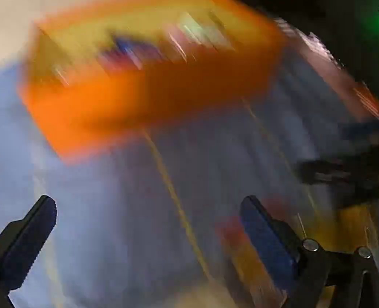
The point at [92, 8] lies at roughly 11.9 in from the camera.
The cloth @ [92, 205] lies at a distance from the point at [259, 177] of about 7.8 in.
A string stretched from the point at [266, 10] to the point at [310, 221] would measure 18.0 in.
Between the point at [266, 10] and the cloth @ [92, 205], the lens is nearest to the cloth @ [92, 205].
